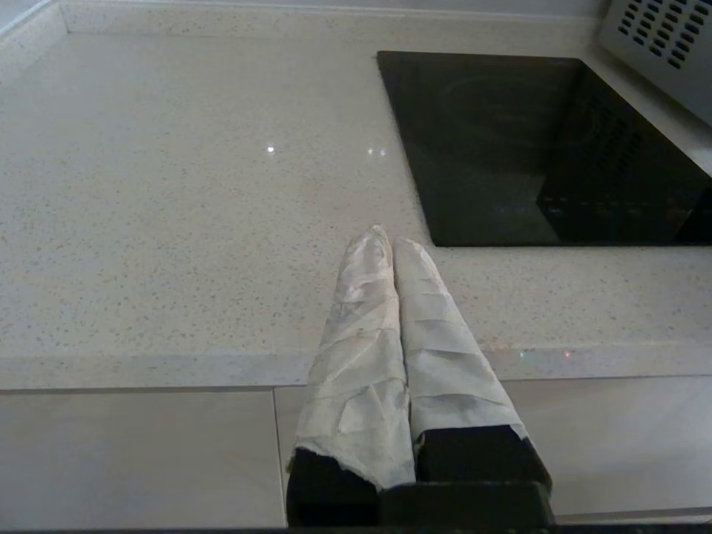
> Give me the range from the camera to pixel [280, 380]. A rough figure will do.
31 cm
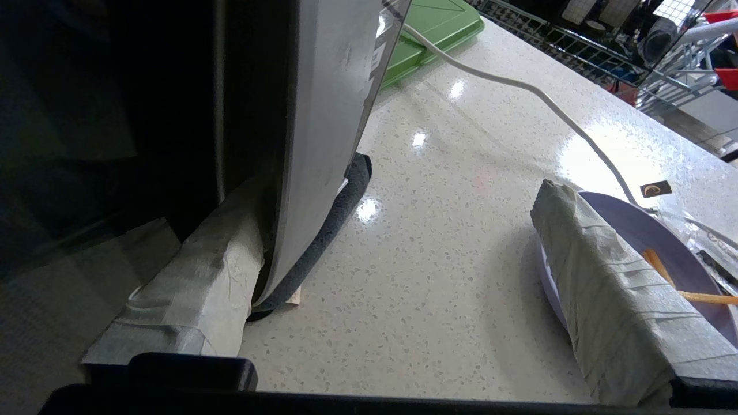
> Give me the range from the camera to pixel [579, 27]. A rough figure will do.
90 cm
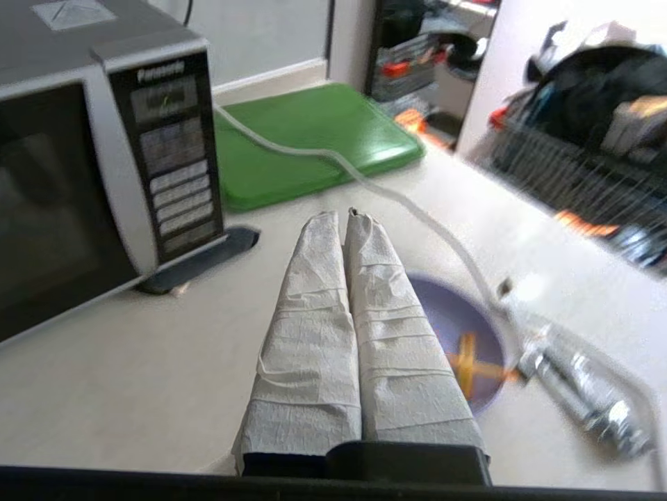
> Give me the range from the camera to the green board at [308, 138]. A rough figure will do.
80 cm
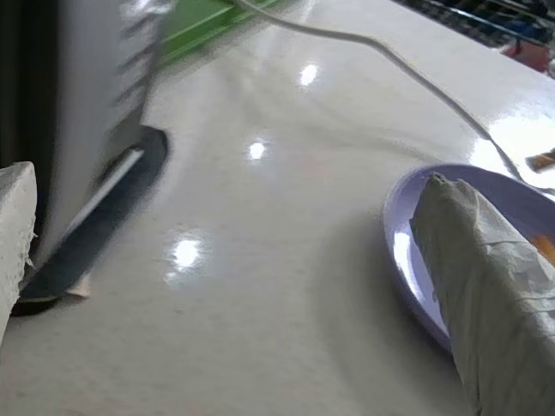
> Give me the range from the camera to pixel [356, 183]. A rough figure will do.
46 cm
